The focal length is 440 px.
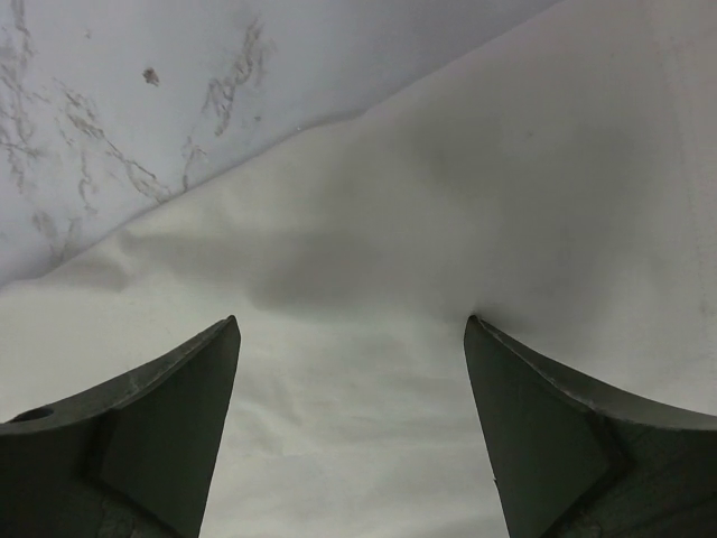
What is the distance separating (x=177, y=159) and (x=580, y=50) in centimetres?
13.7

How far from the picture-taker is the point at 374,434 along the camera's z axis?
196 mm

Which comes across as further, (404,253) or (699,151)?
(404,253)

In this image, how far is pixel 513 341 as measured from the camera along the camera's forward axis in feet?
0.397

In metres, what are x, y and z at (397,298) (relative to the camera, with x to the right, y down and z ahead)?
(0.015, 0.011, 0.163)

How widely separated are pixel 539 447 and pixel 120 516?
81 mm

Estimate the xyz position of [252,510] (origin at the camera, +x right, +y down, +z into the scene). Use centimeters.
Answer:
(-6.0, 13.8, 25.0)

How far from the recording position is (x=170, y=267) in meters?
0.188

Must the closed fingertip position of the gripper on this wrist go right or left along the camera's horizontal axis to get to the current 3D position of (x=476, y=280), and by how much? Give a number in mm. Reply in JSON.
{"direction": "right", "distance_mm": 43}

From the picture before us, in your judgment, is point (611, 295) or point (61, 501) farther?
point (611, 295)

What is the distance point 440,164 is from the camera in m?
0.138

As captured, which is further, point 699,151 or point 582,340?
point 582,340

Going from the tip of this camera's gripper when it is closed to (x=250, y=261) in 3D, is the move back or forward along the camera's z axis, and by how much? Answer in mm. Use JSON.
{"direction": "forward", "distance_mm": 26}

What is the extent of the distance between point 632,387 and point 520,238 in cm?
6.8

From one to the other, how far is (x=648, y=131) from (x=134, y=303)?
20.8 cm

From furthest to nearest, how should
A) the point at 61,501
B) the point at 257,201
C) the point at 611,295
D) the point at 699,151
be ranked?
the point at 257,201 → the point at 611,295 → the point at 699,151 → the point at 61,501

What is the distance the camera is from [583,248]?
5.37 inches

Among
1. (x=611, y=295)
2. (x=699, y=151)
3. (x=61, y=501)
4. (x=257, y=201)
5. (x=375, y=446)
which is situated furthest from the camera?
(x=375, y=446)

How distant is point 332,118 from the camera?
14.1 centimetres

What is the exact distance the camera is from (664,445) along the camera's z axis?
54mm

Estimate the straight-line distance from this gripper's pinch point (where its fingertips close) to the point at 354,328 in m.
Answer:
0.026

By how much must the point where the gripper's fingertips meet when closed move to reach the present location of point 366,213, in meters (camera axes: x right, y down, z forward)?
(0.006, -0.040, 0.003)

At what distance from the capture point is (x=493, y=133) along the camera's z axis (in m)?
0.130

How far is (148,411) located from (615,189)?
5.27 inches

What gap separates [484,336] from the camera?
0.423 ft

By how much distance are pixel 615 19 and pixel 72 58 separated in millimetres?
177

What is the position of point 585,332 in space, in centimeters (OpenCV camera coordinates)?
(7.8, 2.1, 14.8)
